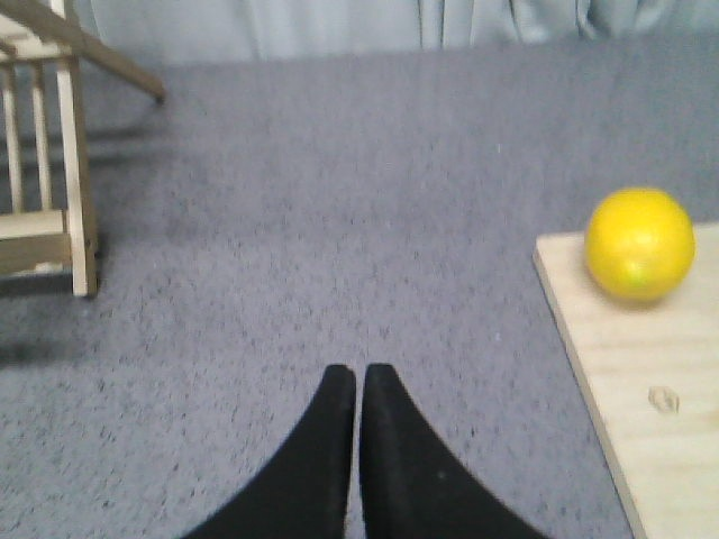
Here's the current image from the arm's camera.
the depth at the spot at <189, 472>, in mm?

~335 mm

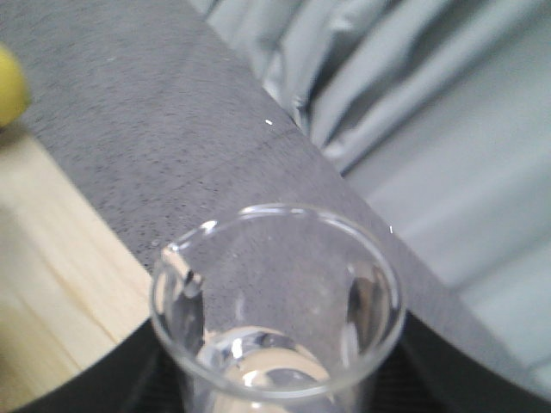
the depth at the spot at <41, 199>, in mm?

~279 mm

